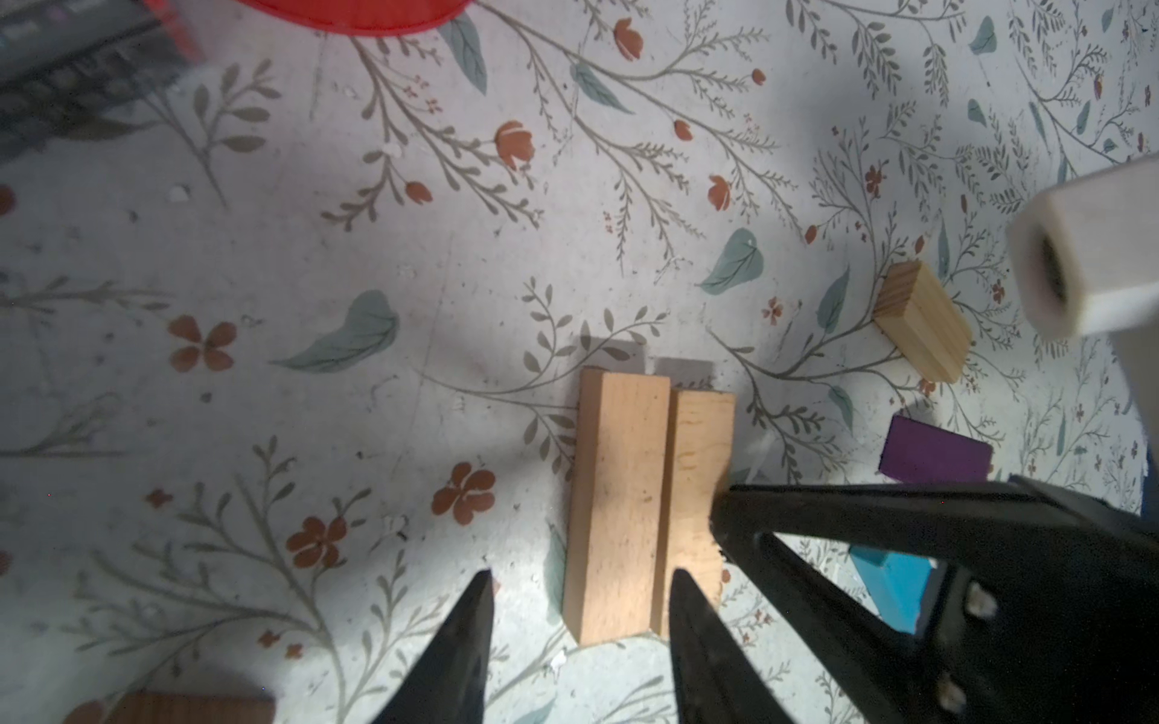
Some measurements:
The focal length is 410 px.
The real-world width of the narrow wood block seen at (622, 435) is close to 2.7 centimeters.
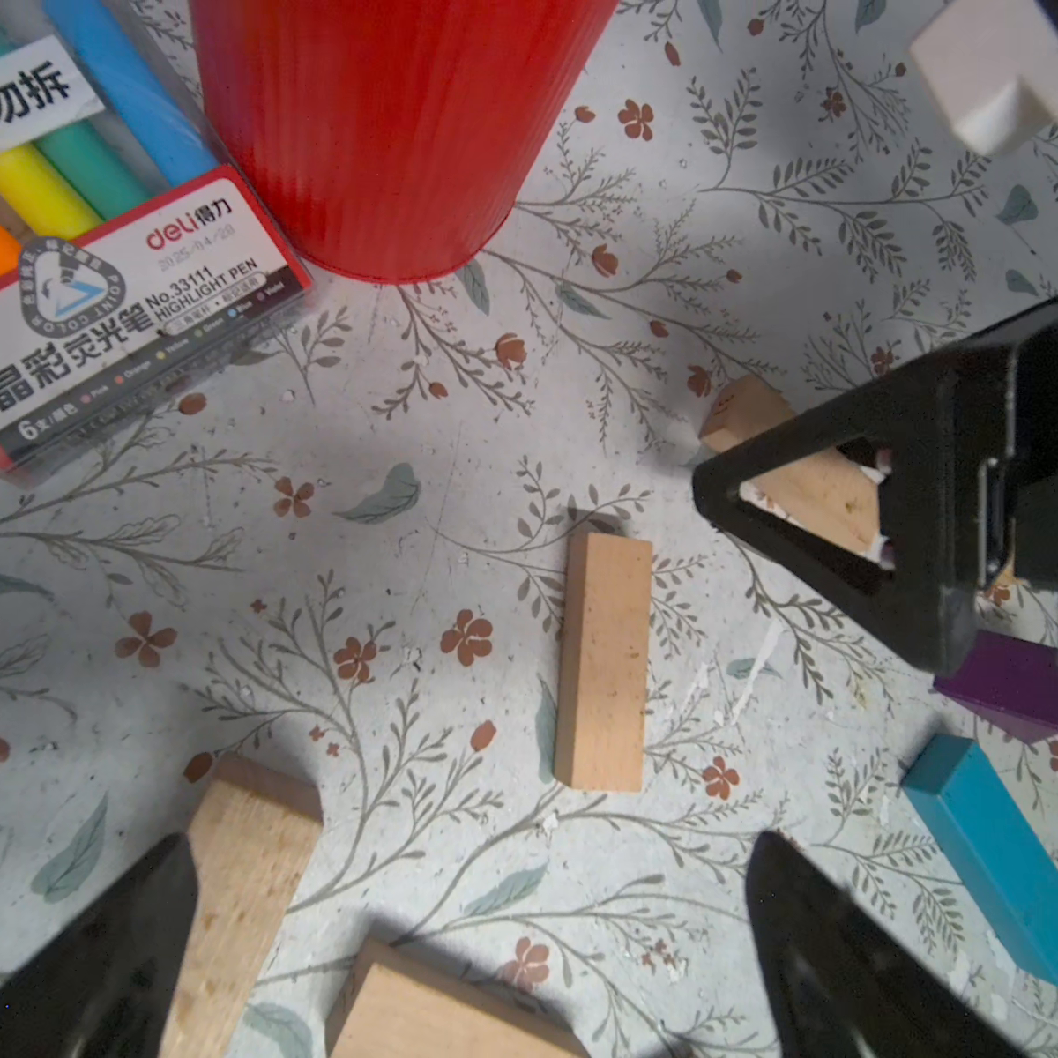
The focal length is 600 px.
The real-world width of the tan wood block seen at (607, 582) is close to 2.8 centimeters.
